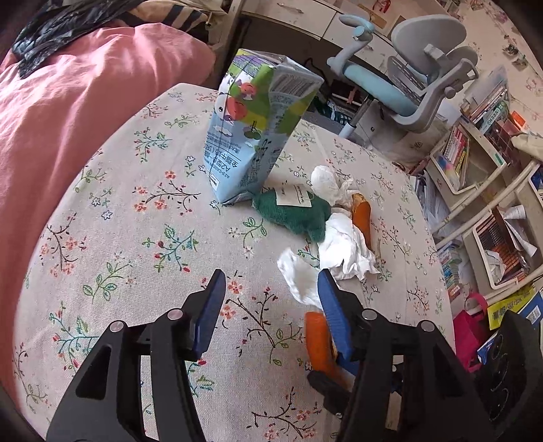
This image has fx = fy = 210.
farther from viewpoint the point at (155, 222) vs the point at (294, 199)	the point at (294, 199)
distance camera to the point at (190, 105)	9.5 in
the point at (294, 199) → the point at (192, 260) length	3.8 in
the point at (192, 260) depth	5.6 in
